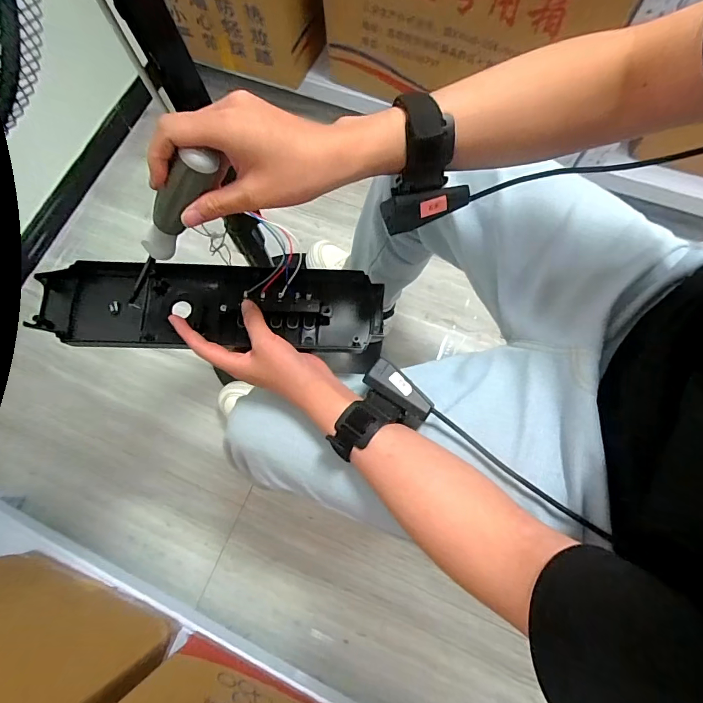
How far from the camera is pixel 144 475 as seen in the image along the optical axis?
964 mm

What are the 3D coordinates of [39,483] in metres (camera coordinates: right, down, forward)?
(-0.741, 0.313, 0.994)

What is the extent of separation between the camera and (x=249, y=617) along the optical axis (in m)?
0.847

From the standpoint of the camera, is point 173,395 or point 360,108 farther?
point 360,108

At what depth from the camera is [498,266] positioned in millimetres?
482

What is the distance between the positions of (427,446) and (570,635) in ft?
0.523

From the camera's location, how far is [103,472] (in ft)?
3.206

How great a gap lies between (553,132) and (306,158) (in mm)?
191

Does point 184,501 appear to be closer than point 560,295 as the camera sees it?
No

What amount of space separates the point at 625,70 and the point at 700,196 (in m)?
0.430

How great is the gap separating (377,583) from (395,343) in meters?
0.532

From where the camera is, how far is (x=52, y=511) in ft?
3.185

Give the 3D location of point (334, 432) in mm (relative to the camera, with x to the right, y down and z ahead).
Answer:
(-16, 74, 381)

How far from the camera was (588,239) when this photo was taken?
45.1 centimetres

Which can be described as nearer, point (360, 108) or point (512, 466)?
point (512, 466)

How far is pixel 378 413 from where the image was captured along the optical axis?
0.389m

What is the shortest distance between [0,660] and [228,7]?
53.29 inches

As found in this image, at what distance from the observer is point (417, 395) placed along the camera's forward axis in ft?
1.277

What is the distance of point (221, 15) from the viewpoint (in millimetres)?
1068

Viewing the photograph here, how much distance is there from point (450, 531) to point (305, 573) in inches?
26.93

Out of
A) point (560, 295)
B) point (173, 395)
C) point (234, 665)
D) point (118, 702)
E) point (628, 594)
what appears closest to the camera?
point (628, 594)

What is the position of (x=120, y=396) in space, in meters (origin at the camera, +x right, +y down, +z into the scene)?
(-0.555, 0.109, 1.007)

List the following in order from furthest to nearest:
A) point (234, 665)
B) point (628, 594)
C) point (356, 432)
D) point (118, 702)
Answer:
1. point (234, 665)
2. point (118, 702)
3. point (356, 432)
4. point (628, 594)
